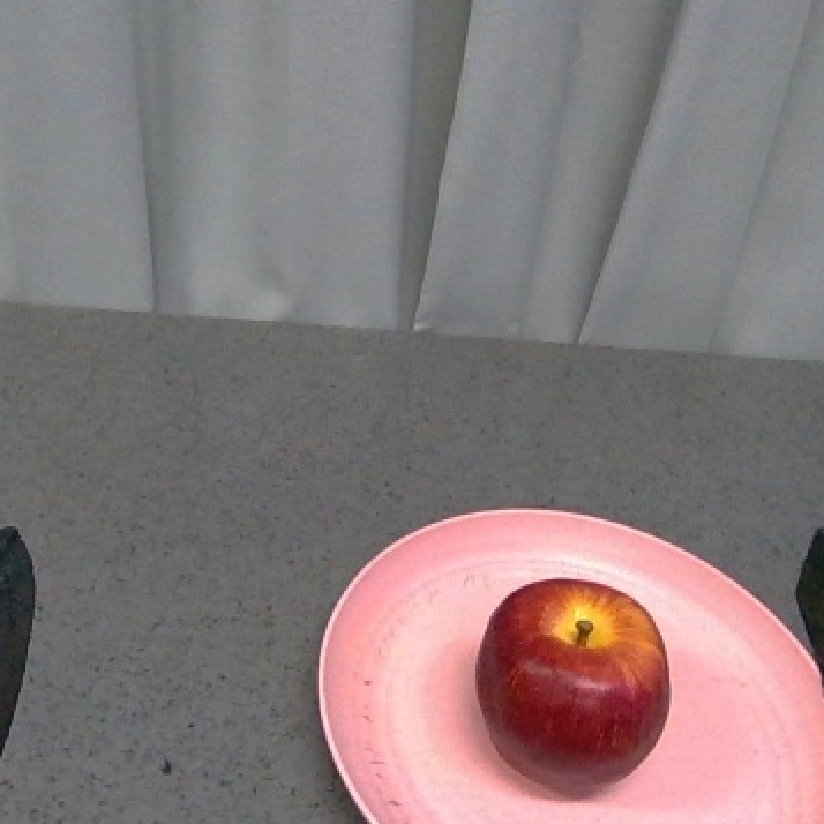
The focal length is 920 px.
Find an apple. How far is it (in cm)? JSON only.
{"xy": [571, 654], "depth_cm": 35.6}
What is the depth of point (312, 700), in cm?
42.0
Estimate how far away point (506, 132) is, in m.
0.616
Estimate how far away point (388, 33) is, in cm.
59.0
